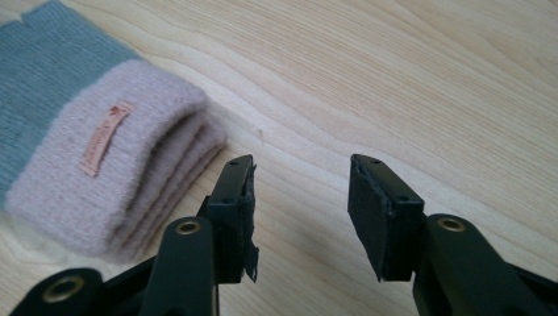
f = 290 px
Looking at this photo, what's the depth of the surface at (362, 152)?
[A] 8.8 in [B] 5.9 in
B
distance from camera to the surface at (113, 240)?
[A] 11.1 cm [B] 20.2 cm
A
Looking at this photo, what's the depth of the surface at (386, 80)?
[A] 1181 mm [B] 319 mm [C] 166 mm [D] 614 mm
C
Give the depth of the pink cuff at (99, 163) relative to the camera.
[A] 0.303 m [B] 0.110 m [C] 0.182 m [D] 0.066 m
B
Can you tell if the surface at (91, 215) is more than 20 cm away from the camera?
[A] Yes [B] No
B
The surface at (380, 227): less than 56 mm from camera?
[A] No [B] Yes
A
